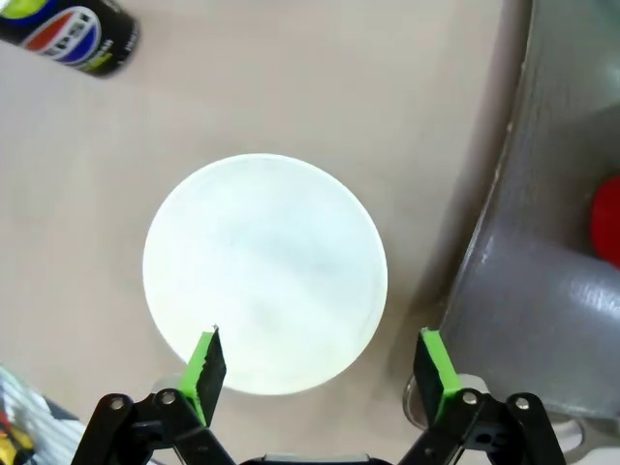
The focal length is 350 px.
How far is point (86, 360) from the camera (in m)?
0.220
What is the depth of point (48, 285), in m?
0.213
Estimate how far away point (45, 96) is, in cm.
19.5
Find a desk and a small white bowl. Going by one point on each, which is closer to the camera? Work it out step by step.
Desk: at (291, 86), depth ≈ 18.8 cm
Small white bowl: at (264, 273), depth ≈ 15.6 cm
Comparison: 15.6 < 18.8
Closer: small white bowl
